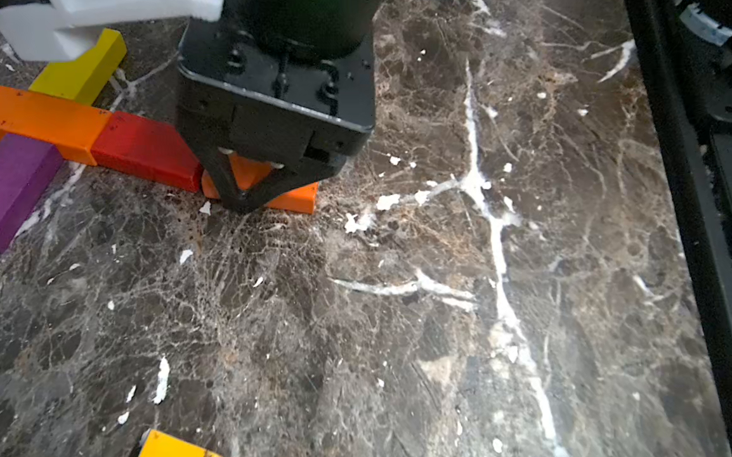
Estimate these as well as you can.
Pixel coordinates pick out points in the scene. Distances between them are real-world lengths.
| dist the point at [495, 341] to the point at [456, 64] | 18 centimeters |
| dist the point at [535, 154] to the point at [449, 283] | 10 centimeters |
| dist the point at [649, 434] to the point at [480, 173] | 14 centimeters |
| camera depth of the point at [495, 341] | 21 centimeters |
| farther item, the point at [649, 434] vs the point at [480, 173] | the point at [480, 173] |
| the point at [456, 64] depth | 31 centimeters |
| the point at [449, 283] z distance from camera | 22 centimeters |
